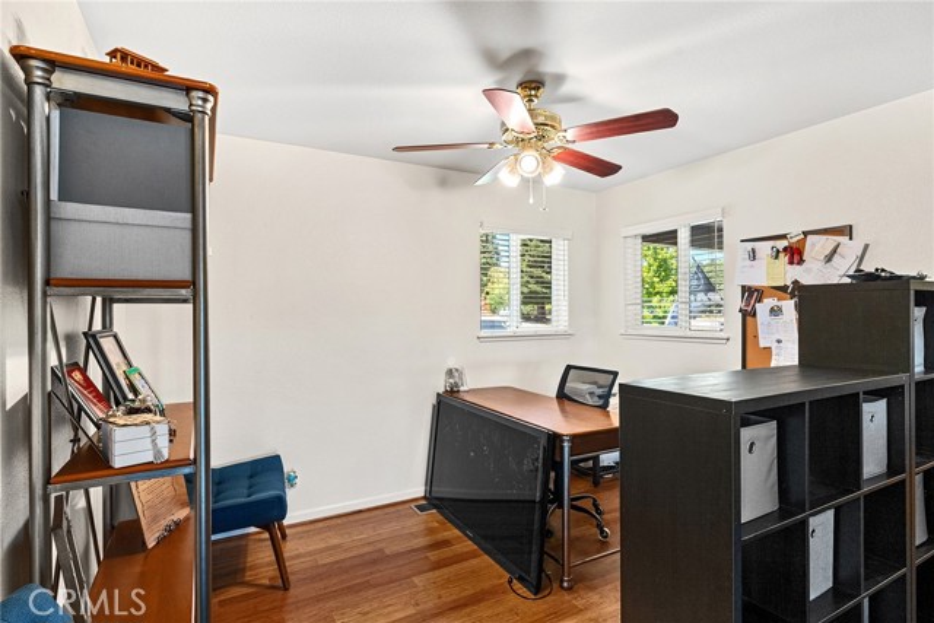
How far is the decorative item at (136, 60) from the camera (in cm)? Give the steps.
Edge pixels: (105, 52), (168, 71)
Real span: about 17.0 cm
Span in the image = sqrt((168 - 105)^2 + (71 - 52)^2) = 66 px
Focal length: about 470 px
Distance from the camera = focal length * real span / span in the image = 470 * 17.0 / 66 = 121.1 cm
